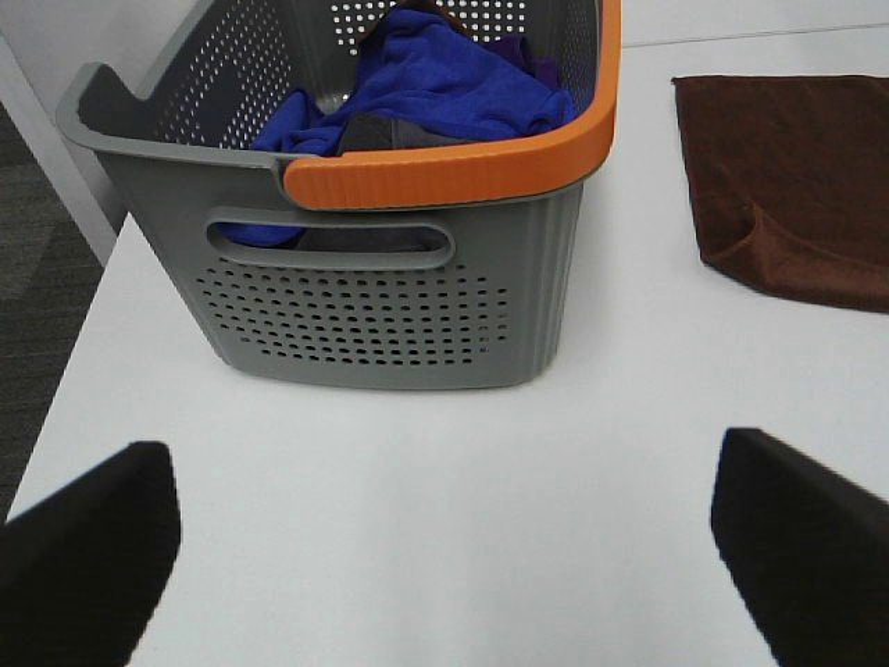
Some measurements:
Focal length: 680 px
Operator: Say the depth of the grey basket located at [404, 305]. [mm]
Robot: The photo places the grey basket located at [404, 305] at a depth of 365 millimetres.
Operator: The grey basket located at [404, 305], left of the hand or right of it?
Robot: Relative to my fingers, the grey basket located at [404, 305] is on my left.
